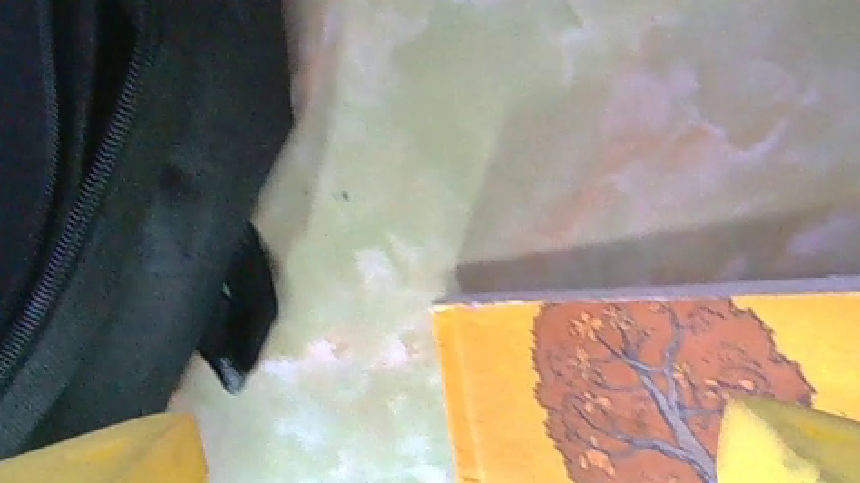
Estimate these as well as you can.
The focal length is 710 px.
- What is the depth gap between the gripper fingertips and the bag at x=24, y=89, along the approach direction only? Tell me briefly.
- The bag at x=24, y=89 is 4.2 inches ahead.
- How far must you still advance to be level with the yellow book at x=641, y=434? Tell me briefly.
- I'd say 2.2 inches.
